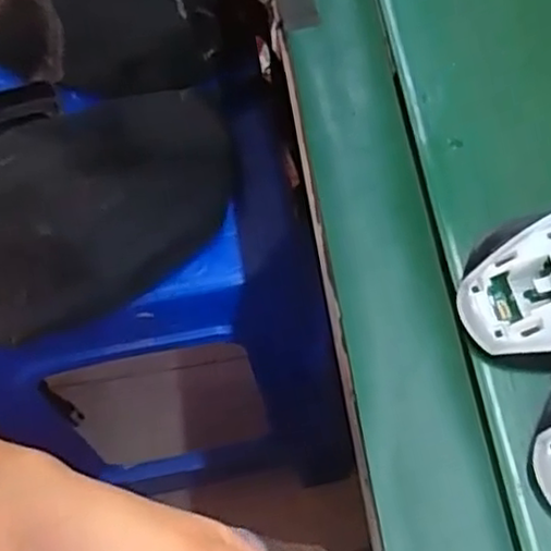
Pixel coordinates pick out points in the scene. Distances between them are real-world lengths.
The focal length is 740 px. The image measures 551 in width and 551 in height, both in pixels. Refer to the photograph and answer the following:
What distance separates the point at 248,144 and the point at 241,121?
2.0cm

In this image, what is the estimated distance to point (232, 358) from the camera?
115.8 cm

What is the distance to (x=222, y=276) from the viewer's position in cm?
56.8

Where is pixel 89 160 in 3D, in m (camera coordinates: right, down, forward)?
(-0.127, -0.080, 0.536)

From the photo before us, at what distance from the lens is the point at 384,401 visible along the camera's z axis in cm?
30.2

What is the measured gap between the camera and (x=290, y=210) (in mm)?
594

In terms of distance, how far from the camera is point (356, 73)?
0.388 metres

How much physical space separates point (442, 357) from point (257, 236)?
11.48 inches

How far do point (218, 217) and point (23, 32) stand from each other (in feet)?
0.734

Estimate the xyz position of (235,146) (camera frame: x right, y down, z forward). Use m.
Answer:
(-0.029, -0.102, 0.598)

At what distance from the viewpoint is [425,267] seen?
33.6cm

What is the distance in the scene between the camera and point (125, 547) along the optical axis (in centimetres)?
21.1

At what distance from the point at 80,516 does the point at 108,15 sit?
48.3 cm

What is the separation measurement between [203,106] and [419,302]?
33.2cm

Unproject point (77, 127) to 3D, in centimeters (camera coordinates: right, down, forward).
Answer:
(-14.4, -10.9, 56.9)

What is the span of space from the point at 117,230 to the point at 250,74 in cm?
20.6

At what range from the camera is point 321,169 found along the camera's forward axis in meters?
0.366

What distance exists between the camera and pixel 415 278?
0.332 m
